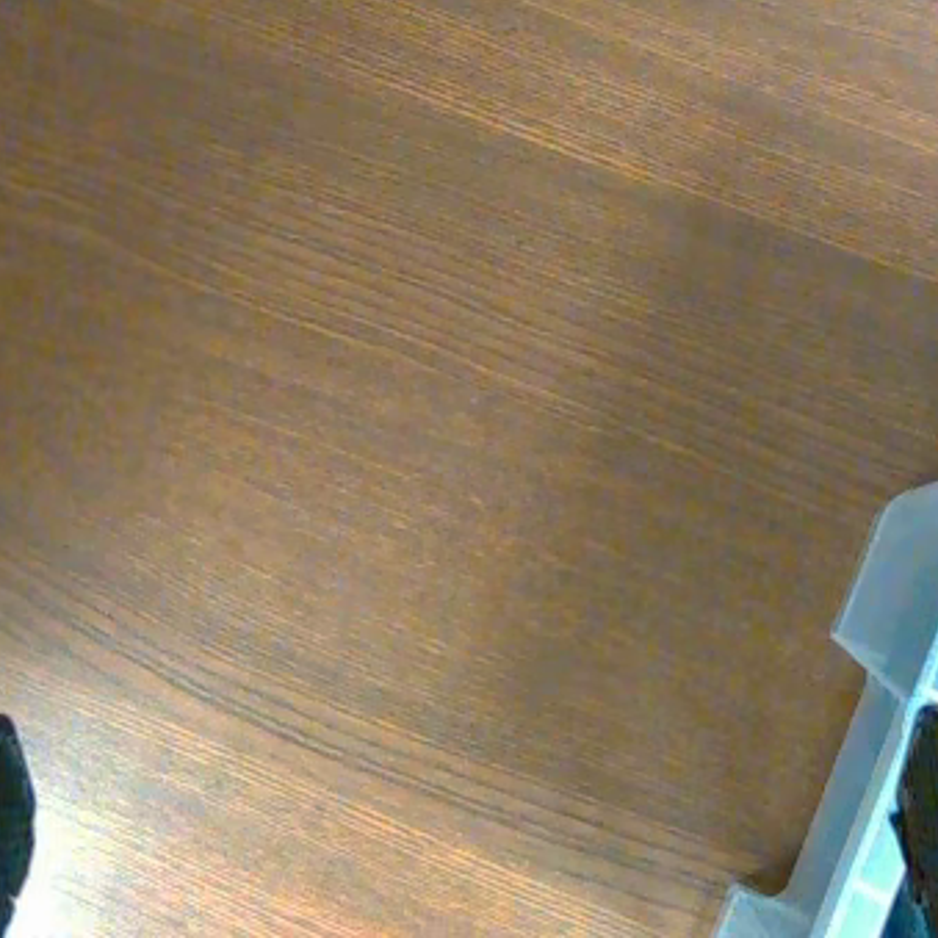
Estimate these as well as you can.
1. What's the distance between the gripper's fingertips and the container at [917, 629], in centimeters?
18.9 cm
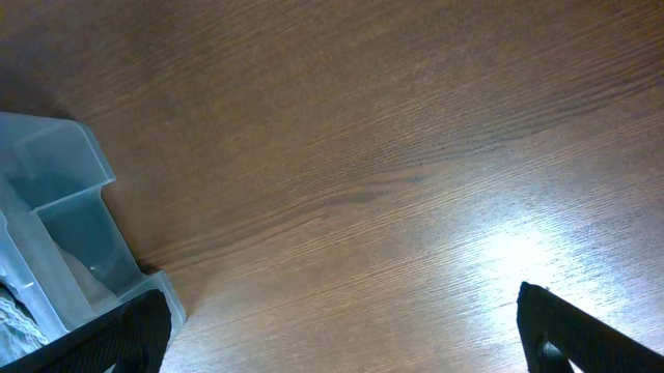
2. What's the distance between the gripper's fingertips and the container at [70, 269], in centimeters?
23.8 cm
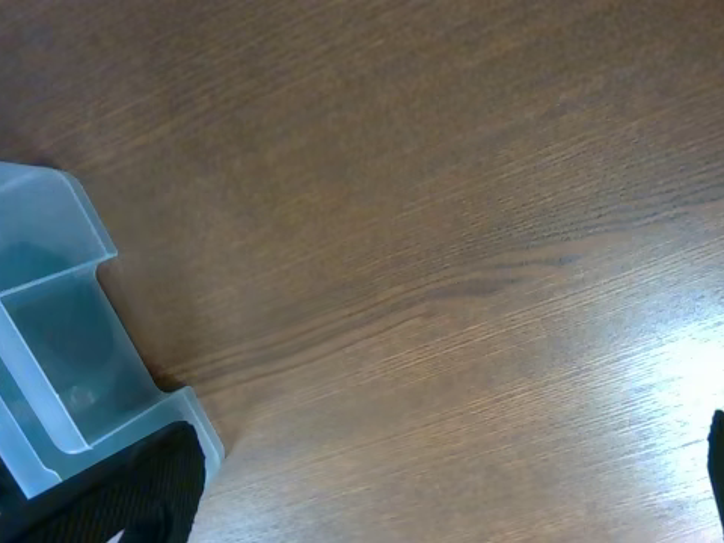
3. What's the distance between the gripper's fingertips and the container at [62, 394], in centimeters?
26.6 cm
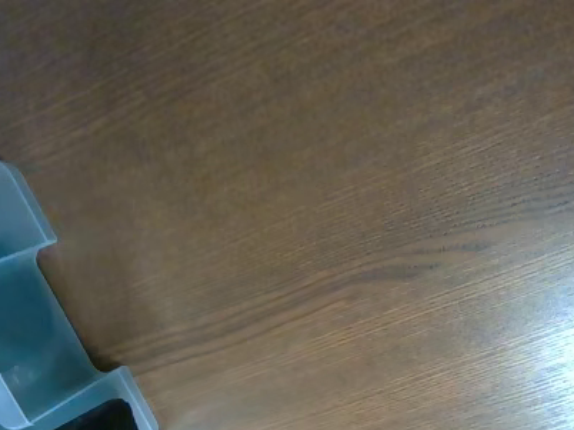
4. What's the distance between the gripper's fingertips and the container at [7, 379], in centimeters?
26.1 cm
